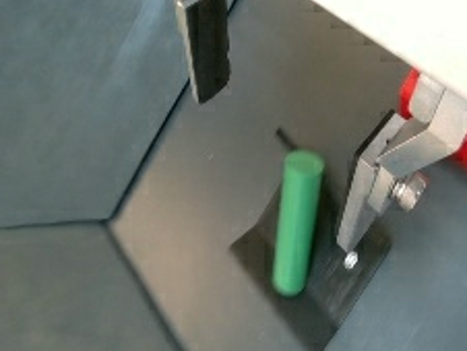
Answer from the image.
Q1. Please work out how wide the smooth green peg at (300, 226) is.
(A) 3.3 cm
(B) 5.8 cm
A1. (A) 3.3 cm

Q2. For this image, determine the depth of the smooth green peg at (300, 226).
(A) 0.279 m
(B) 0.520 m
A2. (A) 0.279 m

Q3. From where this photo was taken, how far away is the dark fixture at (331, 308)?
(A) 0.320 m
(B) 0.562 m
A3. (A) 0.320 m

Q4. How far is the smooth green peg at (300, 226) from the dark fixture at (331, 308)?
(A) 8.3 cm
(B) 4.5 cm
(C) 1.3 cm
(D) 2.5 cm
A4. (A) 8.3 cm

